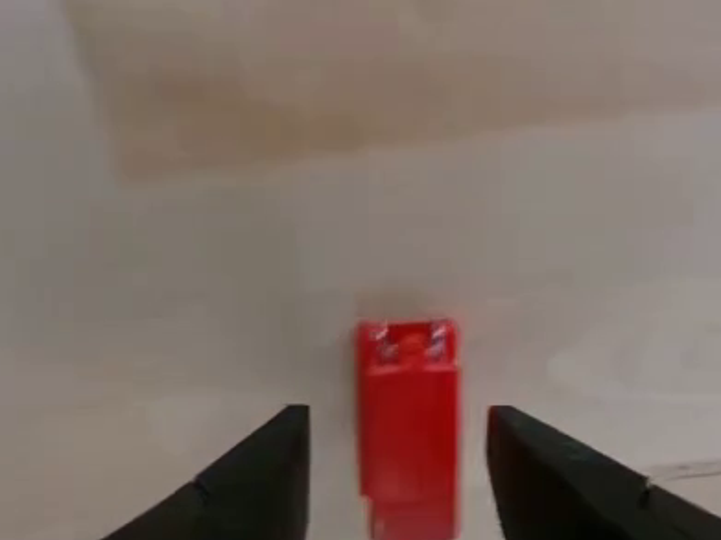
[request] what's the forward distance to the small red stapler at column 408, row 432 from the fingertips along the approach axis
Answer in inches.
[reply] 0.3 inches from the fingertips.
